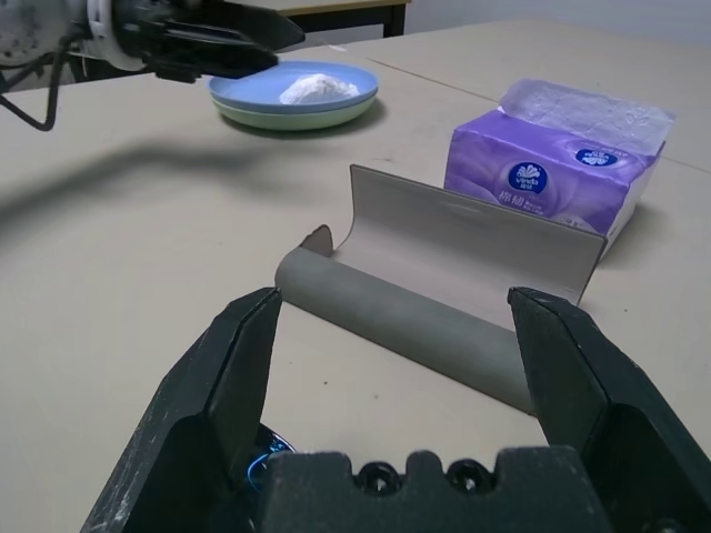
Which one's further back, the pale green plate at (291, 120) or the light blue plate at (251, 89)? The farther one is the light blue plate.
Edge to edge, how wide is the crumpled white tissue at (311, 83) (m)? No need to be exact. It measures about 0.03 m.
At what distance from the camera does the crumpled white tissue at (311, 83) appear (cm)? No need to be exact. The crumpled white tissue at (311, 83) sits about 44 cm away.
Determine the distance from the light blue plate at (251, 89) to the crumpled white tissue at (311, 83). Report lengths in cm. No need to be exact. I get 13 cm.
